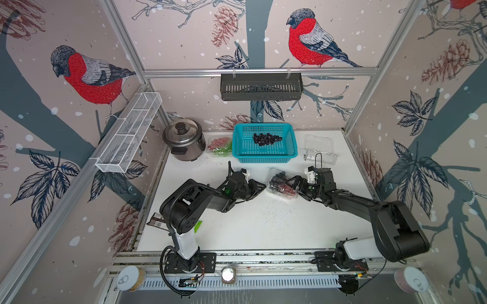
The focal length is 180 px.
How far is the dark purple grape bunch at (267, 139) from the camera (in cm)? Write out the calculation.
Real span: about 18.0 cm
Edge pixels: (253, 139), (281, 139)
Apparent span = 281 - 253 = 28 px
Distance = focal length * real span / apparent span = 180 * 18.0 / 28 = 115.7 cm
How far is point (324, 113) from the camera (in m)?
1.185
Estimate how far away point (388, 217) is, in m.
0.458
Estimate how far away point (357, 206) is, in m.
0.558
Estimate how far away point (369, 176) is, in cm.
105.3
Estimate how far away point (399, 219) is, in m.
0.488
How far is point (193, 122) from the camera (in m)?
1.034
